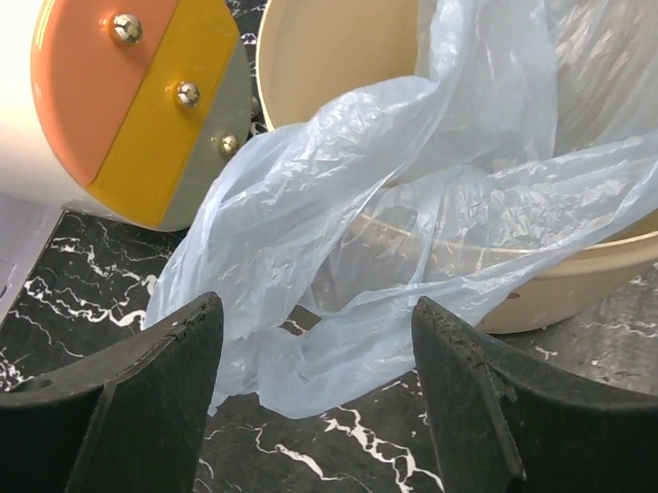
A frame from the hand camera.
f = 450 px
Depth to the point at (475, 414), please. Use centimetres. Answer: 8.8 cm
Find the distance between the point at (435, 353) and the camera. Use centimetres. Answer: 11.7 cm
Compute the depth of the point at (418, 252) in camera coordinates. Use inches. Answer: 6.5 in
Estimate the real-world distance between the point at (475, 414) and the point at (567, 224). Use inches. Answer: 3.9 in
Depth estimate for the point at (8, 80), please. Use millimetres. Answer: 287 mm
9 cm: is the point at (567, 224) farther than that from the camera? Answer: yes
